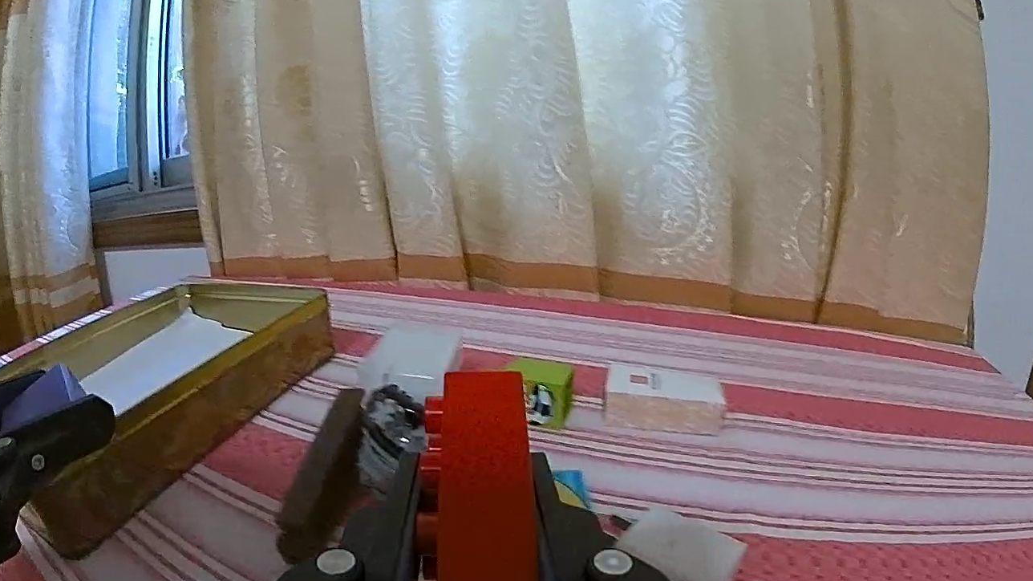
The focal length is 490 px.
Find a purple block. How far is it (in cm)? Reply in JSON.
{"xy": [54, 390], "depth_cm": 13.2}
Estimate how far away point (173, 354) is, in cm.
38.9
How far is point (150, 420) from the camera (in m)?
0.22
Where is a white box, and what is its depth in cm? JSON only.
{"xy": [643, 397], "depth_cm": 28.3}
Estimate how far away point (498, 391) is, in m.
0.11
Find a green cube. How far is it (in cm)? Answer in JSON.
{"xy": [549, 383], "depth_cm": 28.7}
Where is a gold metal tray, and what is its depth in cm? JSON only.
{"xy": [188, 416], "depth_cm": 24.8}
